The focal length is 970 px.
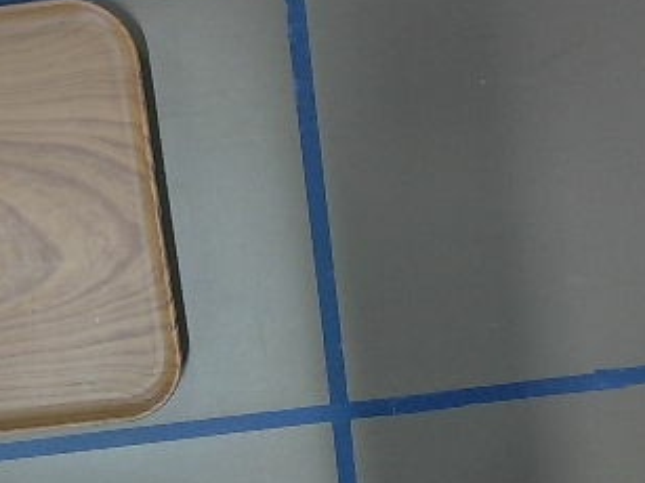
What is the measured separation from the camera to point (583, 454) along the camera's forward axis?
548 mm

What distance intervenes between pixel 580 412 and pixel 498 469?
0.054m

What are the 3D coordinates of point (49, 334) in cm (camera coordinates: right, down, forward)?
(-14.6, 5.0, 51.0)

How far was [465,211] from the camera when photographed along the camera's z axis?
1.688 ft

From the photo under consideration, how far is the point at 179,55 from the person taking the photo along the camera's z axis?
0.487 meters

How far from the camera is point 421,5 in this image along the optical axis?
19.32 inches

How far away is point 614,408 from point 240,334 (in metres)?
0.207

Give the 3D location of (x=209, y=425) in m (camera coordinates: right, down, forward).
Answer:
(-0.062, 0.101, 0.529)

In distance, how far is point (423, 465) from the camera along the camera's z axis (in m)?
0.543

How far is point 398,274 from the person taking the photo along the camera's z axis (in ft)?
1.703

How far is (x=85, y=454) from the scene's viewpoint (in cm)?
52.8

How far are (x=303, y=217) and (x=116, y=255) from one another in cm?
10.0

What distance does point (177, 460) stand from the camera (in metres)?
0.532

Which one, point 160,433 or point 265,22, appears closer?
point 265,22

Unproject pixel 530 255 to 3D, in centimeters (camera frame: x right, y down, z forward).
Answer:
(10.9, 0.7, 52.2)

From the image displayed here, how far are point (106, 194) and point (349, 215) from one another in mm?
127

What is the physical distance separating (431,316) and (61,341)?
19.8 cm

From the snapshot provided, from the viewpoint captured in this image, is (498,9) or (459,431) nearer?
(498,9)

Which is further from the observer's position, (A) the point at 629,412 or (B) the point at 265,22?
(A) the point at 629,412

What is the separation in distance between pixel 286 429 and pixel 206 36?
21.5cm

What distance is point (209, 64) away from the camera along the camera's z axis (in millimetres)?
489
